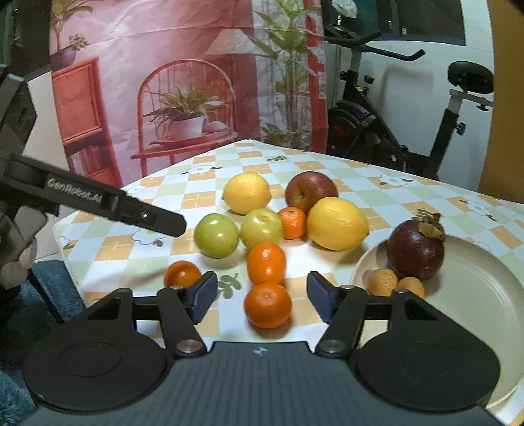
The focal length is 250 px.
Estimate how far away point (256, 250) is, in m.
0.21
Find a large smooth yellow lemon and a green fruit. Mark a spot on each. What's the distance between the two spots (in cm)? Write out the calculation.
Large smooth yellow lemon: pixel (337, 225), depth ~ 23.0 cm
Green fruit: pixel (215, 237), depth ~ 23.5 cm
Difference in the image plane ~ 11.9 cm
Depth difference = 23.5 - 23.0 = 0.5 cm
Distance = sqrt(difference in the image plane**2 + depth difference**2) = sqrt(11.9**2 + 0.5**2) = 11.9 cm
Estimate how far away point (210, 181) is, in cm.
44.2
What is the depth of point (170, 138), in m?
0.90
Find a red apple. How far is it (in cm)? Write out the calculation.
Location: (306, 188)
Edge pixels: (286, 202), (329, 179)
Size in pixels = sqrt((329 - 286)**2 + (202 - 179)**2) = 49 px
Actual size ~ 6.0 cm
Distance = focal length * actual size / size in pixels = 250 * 6.0 / 49 = 30.6 cm
